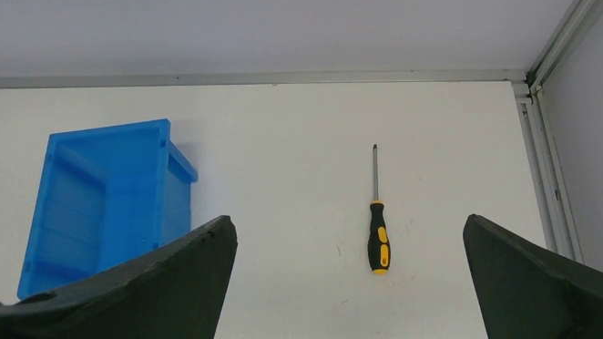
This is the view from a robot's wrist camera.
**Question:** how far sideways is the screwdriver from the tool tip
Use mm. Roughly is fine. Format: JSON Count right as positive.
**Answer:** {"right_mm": 34}

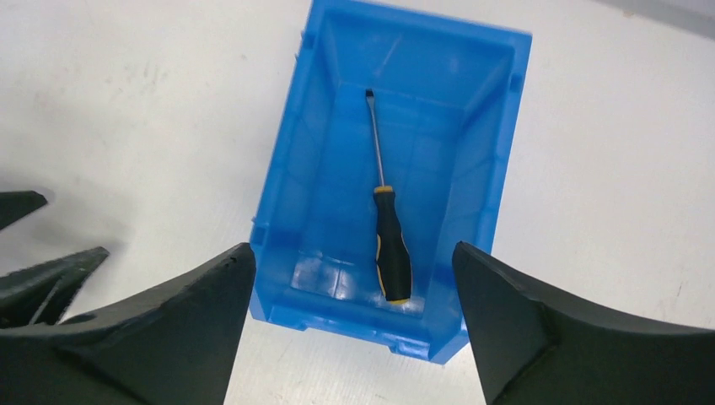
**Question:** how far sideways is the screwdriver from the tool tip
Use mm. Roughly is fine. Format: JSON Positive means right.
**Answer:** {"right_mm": 31}

